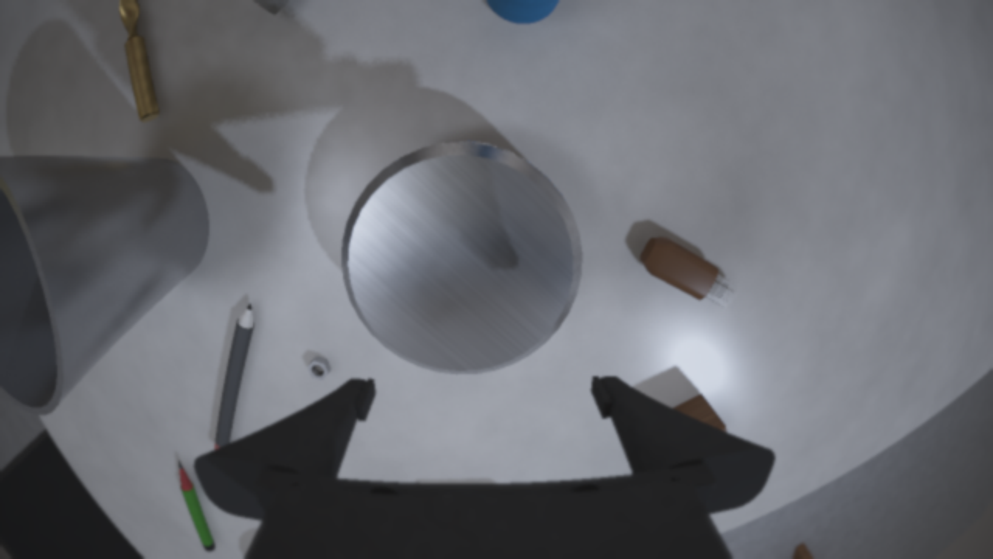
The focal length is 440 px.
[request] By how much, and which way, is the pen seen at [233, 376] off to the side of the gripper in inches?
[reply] left by 4.9 inches
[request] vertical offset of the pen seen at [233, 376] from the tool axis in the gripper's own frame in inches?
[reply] down by 1.5 inches
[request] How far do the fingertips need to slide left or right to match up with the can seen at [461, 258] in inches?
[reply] left by 0.3 inches
